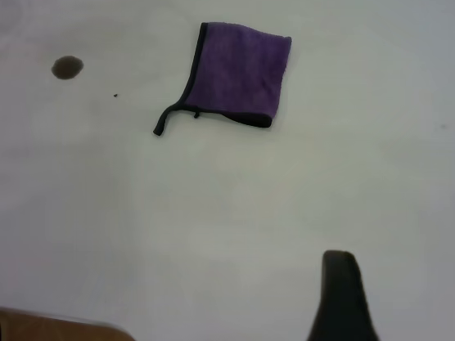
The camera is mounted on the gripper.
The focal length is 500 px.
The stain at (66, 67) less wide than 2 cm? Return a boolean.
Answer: False
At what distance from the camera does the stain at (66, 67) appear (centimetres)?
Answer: Roughly 58.7 cm.
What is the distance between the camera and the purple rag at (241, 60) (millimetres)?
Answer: Roughly 580 mm.
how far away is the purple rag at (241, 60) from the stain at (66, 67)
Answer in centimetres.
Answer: Roughly 20.4 cm.
